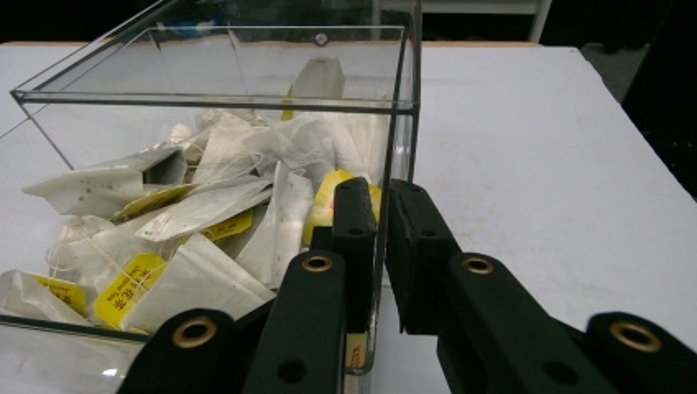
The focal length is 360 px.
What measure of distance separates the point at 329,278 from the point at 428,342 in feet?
0.420

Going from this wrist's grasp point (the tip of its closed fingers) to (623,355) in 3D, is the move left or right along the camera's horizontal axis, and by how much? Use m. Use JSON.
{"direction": "right", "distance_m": 0.031}

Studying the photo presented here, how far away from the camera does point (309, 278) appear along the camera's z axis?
65 mm

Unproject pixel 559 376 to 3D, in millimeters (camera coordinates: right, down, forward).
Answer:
(28, 24, 47)

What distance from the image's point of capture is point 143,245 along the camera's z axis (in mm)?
122

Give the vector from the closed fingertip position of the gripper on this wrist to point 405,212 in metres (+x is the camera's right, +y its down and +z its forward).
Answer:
(0.005, -0.003, -0.025)

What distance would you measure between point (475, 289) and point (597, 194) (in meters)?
0.222

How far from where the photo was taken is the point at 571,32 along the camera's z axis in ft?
5.819

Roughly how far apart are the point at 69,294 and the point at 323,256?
0.314 ft

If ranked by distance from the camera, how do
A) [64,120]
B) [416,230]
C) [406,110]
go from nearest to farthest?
[416,230] → [406,110] → [64,120]

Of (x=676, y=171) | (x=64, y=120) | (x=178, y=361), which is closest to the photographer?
(x=178, y=361)

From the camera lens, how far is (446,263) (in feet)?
0.243

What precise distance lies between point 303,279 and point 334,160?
0.319ft

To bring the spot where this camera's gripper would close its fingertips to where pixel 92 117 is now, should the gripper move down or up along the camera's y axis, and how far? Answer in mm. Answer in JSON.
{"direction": "up", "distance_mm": 41}

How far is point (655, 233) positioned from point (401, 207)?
20.7cm

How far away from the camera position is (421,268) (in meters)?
0.075

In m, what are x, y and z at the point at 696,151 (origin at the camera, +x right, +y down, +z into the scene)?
(1.053, -0.136, 1.076)

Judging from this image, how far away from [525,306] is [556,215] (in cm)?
19.3

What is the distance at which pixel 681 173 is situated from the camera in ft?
3.608

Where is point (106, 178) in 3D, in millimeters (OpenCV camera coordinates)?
(-87, -7, 128)

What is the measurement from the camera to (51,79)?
0.148 metres

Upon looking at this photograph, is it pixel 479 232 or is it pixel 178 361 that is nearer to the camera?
pixel 178 361

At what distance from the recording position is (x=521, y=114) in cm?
30.3

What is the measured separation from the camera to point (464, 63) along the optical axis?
37.5cm

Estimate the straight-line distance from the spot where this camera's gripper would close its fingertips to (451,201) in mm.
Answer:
138

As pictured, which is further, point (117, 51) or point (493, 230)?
point (493, 230)

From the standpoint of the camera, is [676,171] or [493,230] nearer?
[493,230]
